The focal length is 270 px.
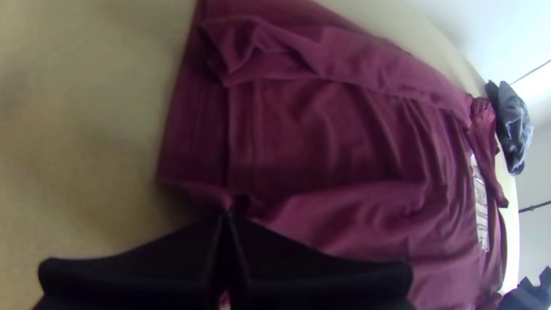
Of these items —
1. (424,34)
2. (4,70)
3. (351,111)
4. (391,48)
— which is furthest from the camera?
(424,34)

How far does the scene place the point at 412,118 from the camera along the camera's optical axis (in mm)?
276

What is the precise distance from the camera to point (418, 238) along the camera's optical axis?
0.210m

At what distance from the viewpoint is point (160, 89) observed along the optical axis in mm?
148

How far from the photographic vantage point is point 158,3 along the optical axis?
164 mm

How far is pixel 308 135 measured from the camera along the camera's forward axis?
0.625 feet

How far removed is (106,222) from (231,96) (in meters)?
0.106

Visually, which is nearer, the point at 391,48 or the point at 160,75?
the point at 160,75

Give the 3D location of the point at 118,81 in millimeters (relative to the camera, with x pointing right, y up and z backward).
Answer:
(-91, 44, -136)

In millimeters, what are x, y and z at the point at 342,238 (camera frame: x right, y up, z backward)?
(44, -53, -165)

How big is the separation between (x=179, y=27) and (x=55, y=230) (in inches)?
6.04

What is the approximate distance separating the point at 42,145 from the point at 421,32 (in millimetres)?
565

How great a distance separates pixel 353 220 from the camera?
0.175m

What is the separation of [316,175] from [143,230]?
0.116 meters

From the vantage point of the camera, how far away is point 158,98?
0.146m

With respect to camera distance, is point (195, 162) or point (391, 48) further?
point (391, 48)

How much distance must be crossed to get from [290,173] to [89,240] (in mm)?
125

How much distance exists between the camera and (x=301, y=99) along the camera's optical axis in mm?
197

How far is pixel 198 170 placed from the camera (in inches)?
5.70

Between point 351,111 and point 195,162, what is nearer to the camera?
point 195,162

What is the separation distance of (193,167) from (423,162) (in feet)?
0.771

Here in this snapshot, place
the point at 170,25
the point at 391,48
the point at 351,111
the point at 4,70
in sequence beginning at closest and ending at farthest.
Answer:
the point at 4,70
the point at 170,25
the point at 351,111
the point at 391,48

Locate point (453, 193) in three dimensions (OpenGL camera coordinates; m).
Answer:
(0.236, -0.049, -0.296)
